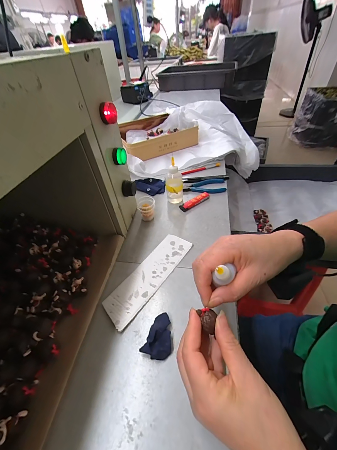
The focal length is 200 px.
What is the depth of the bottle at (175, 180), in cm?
44.1
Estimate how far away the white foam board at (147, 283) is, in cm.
33.1
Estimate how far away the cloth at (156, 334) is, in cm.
25.5
